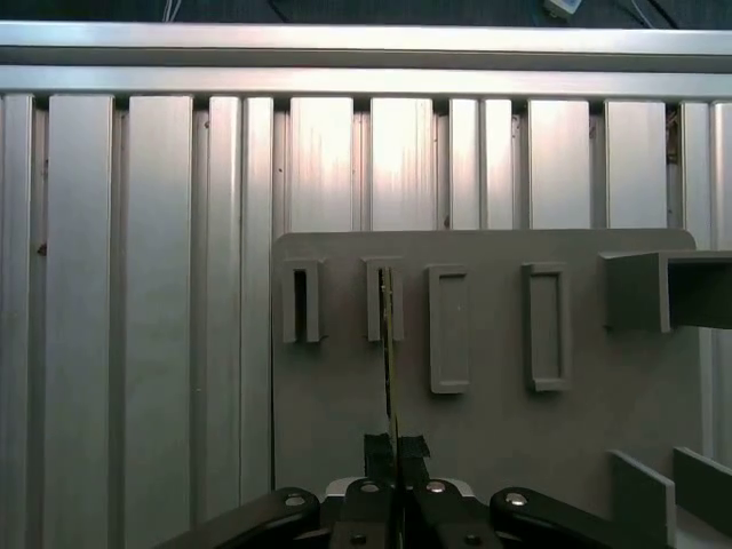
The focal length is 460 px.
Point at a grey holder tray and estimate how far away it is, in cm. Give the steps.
Position in the image: (547, 353)
Edges: (273, 386), (699, 386)
Span in the image = 699 - 273 = 426 px
Physical span: about 20.7 cm
Depth = focal length * physical span / span in the image = 460 * 20.7 / 426 = 22.4 cm
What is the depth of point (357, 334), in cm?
21.6
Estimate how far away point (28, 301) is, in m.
0.220
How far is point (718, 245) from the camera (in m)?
0.229
